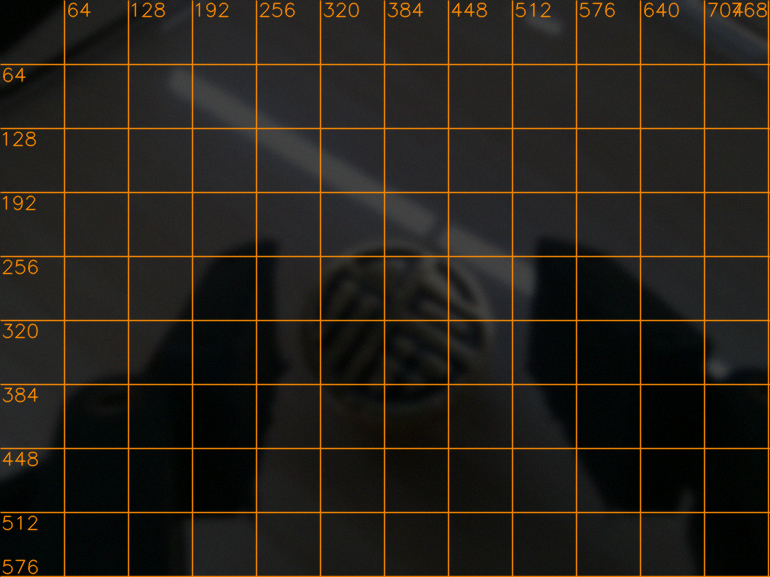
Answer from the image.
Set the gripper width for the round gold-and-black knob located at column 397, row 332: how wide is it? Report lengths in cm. 3.2 cm.
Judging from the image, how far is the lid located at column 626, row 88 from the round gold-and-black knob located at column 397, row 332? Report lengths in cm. 10.0 cm.
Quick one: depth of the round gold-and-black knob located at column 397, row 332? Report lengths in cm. 10.5 cm.
